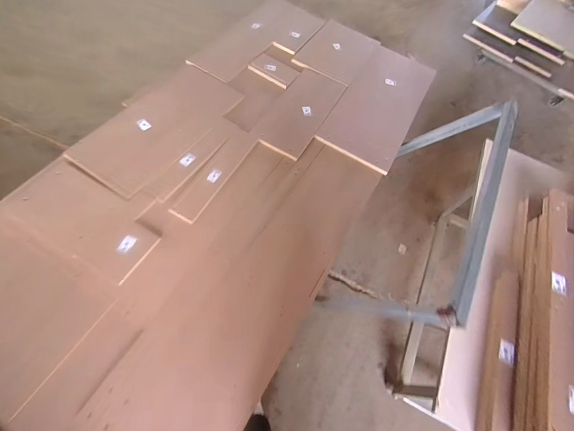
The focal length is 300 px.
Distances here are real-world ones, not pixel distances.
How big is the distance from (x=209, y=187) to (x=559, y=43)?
237.1 cm

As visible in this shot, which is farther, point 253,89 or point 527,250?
point 253,89

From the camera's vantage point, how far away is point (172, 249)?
1055mm

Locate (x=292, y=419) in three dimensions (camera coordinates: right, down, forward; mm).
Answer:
(20, 890, 1293)

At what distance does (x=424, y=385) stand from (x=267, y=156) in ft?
3.938

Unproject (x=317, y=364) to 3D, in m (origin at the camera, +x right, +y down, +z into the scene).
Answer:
(0.140, 0.685, 1.372)

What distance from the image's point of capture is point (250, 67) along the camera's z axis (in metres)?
1.576

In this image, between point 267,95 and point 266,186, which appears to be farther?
point 267,95

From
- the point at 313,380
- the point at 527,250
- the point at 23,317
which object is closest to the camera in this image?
the point at 23,317

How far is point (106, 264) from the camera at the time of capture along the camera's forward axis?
1.000 metres

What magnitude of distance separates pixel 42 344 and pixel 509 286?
58.17 inches

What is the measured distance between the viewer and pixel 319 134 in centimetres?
140.6

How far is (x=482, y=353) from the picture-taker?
932 mm

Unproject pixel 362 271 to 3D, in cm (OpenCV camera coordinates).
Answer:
(41.7, 31.0, 165.2)

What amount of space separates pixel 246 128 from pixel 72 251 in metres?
0.843

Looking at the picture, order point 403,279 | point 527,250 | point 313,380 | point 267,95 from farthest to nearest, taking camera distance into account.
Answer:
point 403,279, point 267,95, point 313,380, point 527,250

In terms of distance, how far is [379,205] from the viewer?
209.8 centimetres

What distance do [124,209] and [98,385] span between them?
22.58 inches

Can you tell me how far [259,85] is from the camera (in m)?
1.521

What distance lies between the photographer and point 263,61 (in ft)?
5.309

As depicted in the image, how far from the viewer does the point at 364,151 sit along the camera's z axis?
1.407 metres

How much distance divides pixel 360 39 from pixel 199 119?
3.834 ft

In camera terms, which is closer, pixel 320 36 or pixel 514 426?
pixel 514 426
